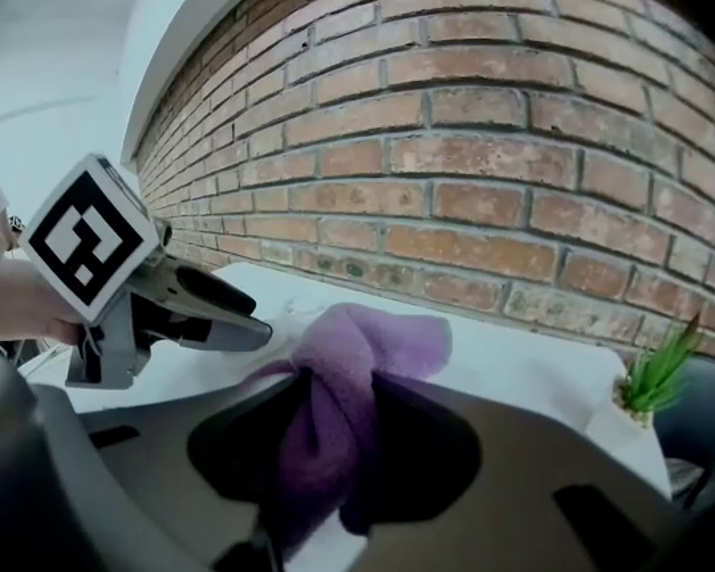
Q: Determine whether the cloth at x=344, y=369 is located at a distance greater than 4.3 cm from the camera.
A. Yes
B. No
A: A
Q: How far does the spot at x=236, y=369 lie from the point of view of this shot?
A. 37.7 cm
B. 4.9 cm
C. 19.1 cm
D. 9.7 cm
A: C
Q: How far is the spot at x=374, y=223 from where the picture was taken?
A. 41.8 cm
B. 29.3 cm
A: B
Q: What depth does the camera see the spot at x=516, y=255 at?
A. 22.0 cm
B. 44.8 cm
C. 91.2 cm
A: A
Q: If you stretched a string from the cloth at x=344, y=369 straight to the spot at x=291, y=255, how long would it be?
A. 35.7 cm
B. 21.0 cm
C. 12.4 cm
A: A
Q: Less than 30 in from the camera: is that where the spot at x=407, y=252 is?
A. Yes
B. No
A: A
